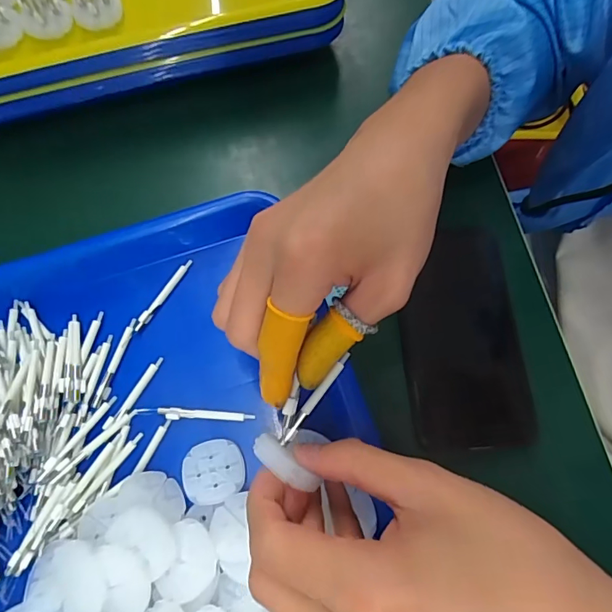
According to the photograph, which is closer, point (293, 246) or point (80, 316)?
point (293, 246)

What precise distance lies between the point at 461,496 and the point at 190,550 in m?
0.14

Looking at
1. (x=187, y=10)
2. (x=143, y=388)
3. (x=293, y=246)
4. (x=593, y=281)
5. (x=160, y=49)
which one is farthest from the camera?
(x=187, y=10)

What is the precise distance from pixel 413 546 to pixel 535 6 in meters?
0.32

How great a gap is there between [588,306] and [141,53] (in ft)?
1.28

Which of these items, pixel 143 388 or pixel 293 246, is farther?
pixel 143 388

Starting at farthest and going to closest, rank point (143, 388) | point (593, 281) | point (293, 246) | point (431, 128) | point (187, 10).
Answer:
point (187, 10)
point (593, 281)
point (143, 388)
point (431, 128)
point (293, 246)

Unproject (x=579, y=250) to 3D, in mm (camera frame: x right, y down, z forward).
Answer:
(226, -46, 373)

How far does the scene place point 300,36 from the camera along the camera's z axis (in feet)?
1.10

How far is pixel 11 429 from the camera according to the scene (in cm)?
25.8

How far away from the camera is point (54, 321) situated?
0.30m

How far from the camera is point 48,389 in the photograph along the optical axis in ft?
0.90

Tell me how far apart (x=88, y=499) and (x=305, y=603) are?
6.29 inches

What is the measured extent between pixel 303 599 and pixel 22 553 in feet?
0.60

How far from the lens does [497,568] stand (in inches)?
6.02

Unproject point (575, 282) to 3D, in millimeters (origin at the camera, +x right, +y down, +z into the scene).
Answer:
(223, -19, 374)

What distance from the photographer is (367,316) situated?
21.3 centimetres

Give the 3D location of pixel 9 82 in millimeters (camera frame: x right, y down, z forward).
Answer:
(-204, -154, 311)

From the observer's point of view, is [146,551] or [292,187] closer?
[146,551]

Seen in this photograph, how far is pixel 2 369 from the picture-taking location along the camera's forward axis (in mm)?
274

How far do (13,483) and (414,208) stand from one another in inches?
10.42

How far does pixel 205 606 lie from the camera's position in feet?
0.73

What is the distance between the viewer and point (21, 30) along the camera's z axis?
339 millimetres
